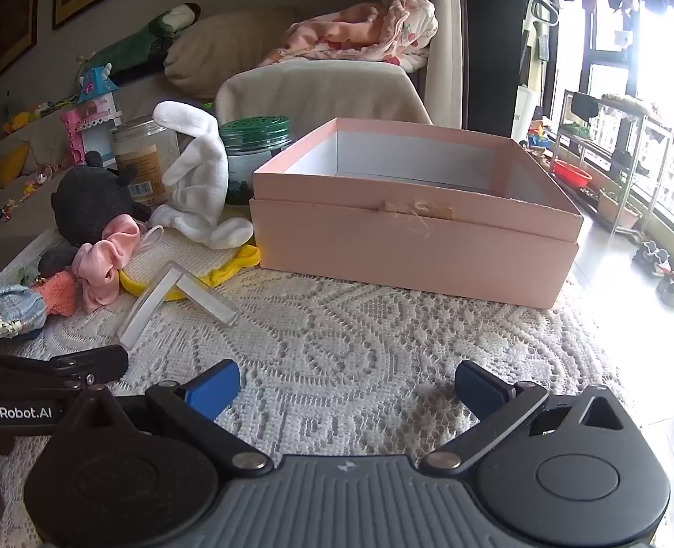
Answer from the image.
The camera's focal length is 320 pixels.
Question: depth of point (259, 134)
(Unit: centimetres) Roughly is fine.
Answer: Approximately 25 centimetres.

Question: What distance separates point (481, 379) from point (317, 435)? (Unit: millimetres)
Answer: Straight line: 71 millimetres.

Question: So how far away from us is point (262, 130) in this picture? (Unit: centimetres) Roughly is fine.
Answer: Point (262, 130) sits about 25 centimetres away.

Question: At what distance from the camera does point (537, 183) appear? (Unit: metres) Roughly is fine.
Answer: 0.22 metres, roughly.

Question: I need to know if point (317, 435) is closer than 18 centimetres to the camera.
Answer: Yes

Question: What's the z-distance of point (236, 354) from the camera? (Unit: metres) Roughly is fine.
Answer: 0.16 metres from the camera.

